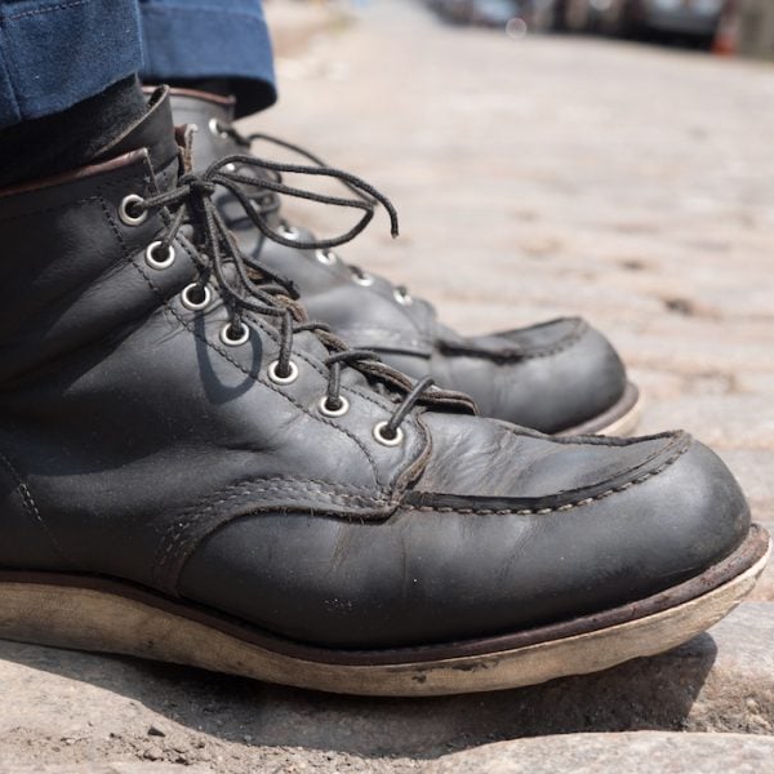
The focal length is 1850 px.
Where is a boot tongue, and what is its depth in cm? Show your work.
Location: (147, 132)
Edges: (94, 163), (170, 112)
Apparent size = √((170 − 94)² + (163 − 112)²) = 92 px
Actual size ≈ 3.2 cm
Depth = focal length × actual size ÷ apparent size = 1850 × 3.2 ÷ 92 = 64.3 cm
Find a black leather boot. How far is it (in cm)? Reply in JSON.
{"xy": [258, 470], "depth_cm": 63.5}
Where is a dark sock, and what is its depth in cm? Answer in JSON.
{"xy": [19, 148], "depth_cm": 62.3}
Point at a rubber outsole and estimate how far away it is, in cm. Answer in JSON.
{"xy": [303, 662], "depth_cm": 63.0}
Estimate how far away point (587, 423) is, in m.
0.833
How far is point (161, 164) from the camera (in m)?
0.649
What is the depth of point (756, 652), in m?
0.648
